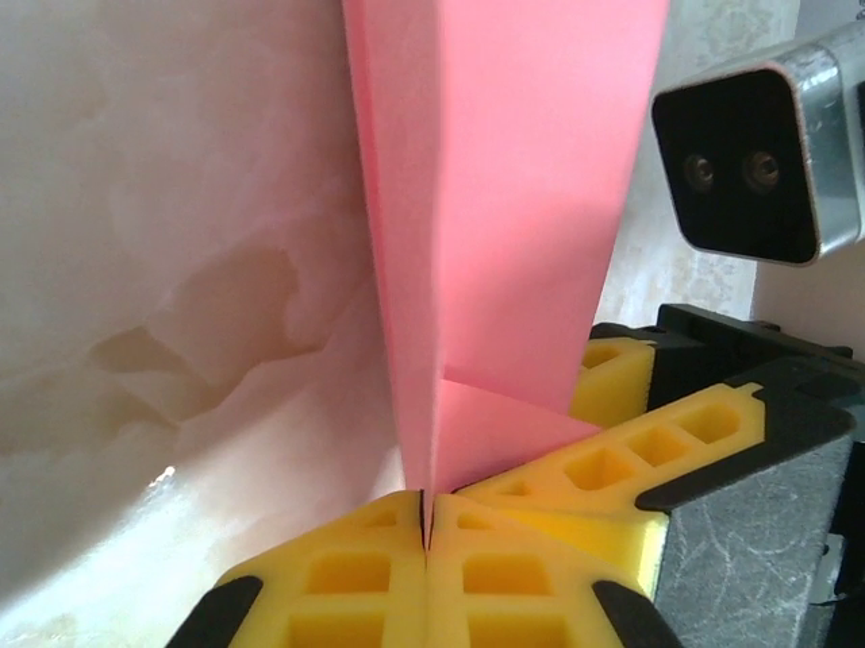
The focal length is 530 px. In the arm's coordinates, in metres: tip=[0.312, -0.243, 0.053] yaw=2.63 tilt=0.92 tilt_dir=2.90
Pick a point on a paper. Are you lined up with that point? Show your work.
Paper: pixel (514, 203)
Spot straight below the gripper: (290, 456)
Gap right in the image ≈ 0.032 m
Gap up in the image ≈ 0.055 m
Image right, in the arm's axes = (cos(yaw), sin(yaw)) = (cos(2.63), sin(2.63)) = (-0.872, 0.490)
Image up, in the arm's axes = (-sin(yaw), cos(yaw)) = (-0.490, -0.872)
Move = gap right × image right + gap up × image up = 0.032 × (-0.872, 0.490) + 0.055 × (-0.490, -0.872) = (-0.055, -0.032) m
Target = tip + move = (0.312, -0.243) + (-0.055, -0.032) = (0.257, -0.275) m
Distance to move = √((-0.055)² + (-0.032)²) = 0.064 m
Lined up (within 0.02 m)? 0.064 ≥ 0.02, so no
